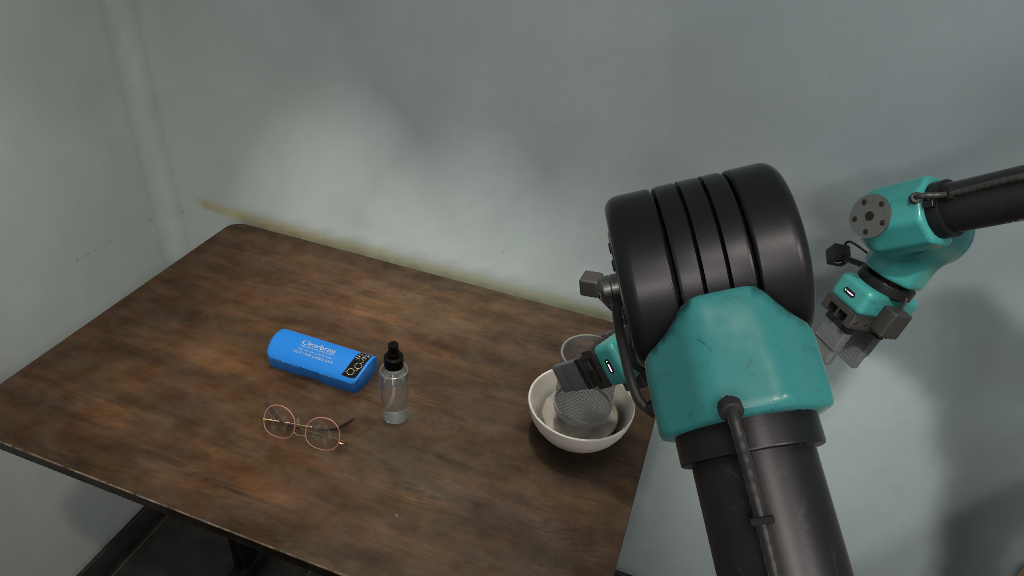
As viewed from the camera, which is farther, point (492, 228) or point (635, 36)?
point (492, 228)

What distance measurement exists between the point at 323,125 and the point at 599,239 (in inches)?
20.80

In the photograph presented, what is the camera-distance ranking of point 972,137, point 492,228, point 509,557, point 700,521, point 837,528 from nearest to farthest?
point 837,528 → point 509,557 → point 972,137 → point 492,228 → point 700,521

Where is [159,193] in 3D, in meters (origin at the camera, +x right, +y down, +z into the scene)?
(-0.731, -0.196, 1.473)

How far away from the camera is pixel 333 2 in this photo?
112.9 cm

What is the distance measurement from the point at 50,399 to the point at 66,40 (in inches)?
24.02

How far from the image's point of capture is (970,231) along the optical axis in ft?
2.698

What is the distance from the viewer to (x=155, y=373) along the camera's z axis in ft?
3.523

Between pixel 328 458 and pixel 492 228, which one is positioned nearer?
pixel 328 458

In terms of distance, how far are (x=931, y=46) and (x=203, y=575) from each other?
5.629 ft

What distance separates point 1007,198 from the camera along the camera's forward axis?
688 millimetres

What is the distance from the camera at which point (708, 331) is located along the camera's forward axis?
375mm

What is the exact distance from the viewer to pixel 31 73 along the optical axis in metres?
1.152

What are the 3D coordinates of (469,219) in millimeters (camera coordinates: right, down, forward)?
(-75, -122, 1261)

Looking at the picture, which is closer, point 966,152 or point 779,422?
point 779,422

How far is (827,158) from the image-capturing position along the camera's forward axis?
99.9 cm

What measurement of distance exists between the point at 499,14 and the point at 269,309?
2.029 feet

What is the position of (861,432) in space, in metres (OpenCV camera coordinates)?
(0.599, 0.248, 1.218)

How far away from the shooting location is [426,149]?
3.985ft

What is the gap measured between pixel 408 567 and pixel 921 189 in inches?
28.04

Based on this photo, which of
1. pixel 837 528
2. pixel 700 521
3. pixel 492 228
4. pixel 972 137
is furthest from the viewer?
pixel 700 521

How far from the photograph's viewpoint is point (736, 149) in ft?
3.398

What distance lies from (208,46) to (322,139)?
0.831 feet
